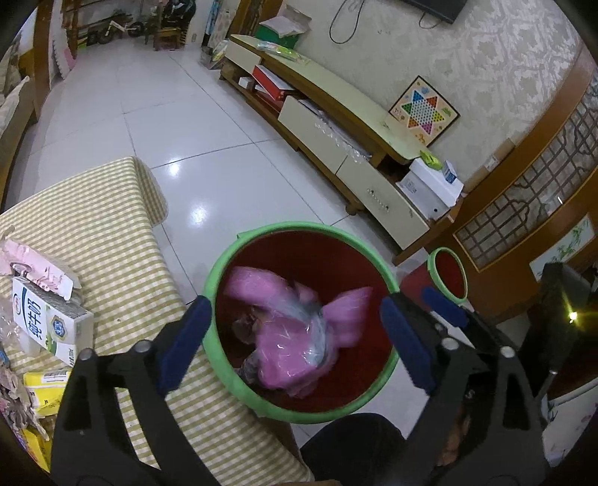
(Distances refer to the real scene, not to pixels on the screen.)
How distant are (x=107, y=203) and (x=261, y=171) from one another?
2.776 feet

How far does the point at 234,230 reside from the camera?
0.807 metres

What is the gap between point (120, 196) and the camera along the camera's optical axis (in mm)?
238

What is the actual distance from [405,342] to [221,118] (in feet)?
4.532

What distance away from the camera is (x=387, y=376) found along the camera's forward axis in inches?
8.51

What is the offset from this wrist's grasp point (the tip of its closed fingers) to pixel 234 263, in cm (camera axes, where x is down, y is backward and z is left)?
(-0.3, -12.0, 7.1)

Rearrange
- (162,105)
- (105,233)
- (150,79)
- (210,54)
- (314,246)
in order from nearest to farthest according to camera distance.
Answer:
(105,233)
(314,246)
(162,105)
(150,79)
(210,54)

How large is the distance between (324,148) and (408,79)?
63.4cm

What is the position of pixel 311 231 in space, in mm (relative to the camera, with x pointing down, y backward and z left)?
(-4, -304, -19)

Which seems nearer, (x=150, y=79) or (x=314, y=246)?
(x=314, y=246)

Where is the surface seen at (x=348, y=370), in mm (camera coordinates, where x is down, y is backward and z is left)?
(197, -287, -74)

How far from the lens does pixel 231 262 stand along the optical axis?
0.240m

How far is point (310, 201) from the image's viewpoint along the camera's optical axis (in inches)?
40.62

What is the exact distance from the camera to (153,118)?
0.975 metres

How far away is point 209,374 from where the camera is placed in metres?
0.179

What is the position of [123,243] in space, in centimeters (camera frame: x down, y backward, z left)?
(1.1, -21.1, 20.3)

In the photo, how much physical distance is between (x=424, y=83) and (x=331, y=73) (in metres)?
0.571

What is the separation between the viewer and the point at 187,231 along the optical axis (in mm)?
733

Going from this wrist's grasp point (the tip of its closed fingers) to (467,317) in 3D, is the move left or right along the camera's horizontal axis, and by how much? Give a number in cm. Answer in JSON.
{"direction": "right", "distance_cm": 15.8}

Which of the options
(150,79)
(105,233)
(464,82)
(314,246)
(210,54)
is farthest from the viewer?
(210,54)

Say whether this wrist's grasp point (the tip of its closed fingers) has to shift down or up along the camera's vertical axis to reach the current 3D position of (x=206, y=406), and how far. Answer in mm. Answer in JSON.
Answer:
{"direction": "down", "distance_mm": 127}

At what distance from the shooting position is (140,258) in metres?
0.213

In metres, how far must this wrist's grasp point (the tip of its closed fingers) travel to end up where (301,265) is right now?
0.223

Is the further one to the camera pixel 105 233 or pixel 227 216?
pixel 227 216

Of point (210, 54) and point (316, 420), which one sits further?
point (210, 54)

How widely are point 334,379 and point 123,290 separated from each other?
30.4 centimetres

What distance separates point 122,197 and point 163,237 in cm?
49.9
